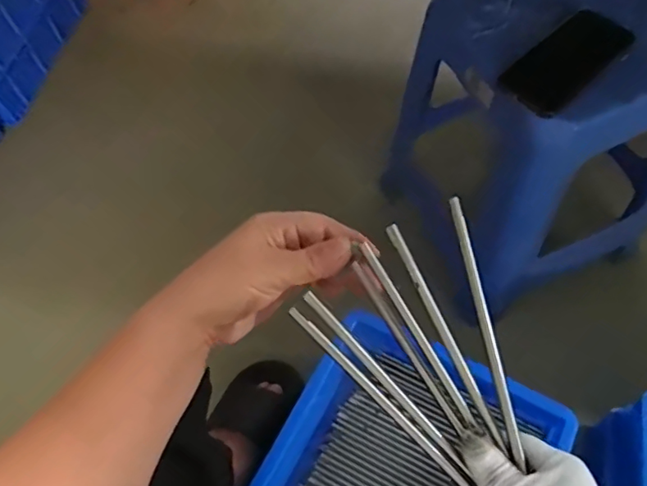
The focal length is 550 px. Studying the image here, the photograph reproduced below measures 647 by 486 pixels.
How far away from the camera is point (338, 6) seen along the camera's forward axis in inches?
55.71

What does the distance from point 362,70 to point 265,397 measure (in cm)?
99.4

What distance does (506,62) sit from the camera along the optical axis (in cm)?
60.3

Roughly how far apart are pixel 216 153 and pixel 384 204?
718 millimetres

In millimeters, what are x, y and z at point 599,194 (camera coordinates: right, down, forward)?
(502, -87, 980)

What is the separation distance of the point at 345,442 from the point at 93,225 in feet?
3.506

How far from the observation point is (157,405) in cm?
34.9

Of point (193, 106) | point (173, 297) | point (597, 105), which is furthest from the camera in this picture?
point (193, 106)

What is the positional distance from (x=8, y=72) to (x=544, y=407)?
1146 mm

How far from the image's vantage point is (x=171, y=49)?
145.3cm

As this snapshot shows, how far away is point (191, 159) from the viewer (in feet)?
5.208

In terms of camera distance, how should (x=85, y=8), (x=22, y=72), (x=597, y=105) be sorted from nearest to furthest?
(x=597, y=105)
(x=22, y=72)
(x=85, y=8)

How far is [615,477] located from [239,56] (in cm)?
128.1

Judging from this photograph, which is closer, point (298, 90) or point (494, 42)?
point (494, 42)

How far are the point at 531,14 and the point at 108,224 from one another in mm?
1225

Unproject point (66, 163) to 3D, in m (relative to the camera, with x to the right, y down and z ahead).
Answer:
(-0.660, -0.202, 1.463)

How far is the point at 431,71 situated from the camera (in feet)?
2.513

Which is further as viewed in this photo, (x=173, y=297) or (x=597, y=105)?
(x=597, y=105)

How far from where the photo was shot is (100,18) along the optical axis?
1.385 m

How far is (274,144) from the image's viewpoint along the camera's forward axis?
1.613 meters

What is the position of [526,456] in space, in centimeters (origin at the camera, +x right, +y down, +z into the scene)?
(12.5, 13.1, 32.9)

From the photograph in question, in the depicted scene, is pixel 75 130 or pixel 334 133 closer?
pixel 75 130

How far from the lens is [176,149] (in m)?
1.569
